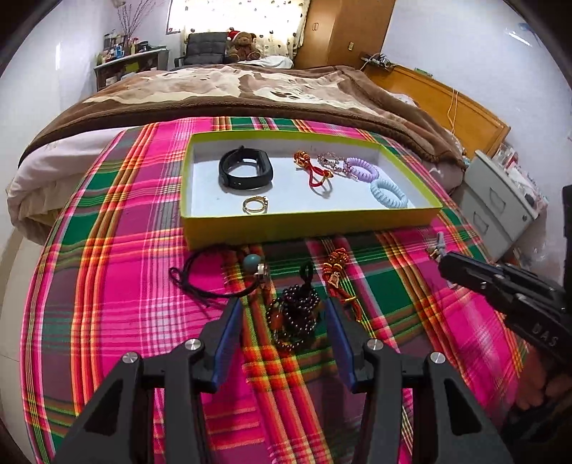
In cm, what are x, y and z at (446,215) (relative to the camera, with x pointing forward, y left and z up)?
(26.7, -25.2, 4.6)

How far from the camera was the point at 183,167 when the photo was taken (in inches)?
6.67

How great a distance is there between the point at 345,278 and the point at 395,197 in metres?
0.163

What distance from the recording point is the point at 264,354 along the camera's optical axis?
0.121 metres

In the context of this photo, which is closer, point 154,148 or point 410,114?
point 154,148

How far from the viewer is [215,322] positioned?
0.311ft

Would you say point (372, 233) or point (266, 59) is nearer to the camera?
point (372, 233)

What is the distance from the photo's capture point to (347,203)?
0.226 m

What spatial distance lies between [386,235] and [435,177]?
2.275ft

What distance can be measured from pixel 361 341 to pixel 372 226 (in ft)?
0.466

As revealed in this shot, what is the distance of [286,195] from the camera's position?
0.215 metres

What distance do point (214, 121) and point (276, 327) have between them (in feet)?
1.104

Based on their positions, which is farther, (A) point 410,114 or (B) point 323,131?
(A) point 410,114

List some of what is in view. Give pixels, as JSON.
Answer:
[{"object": "dark bead bracelet", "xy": [295, 313]}]

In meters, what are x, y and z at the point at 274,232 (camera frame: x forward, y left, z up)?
(0.165, 0.006, 0.010)

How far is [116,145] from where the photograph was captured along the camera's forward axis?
24.2 cm

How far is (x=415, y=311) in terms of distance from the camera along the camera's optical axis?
0.158 metres

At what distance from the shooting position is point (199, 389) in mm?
63
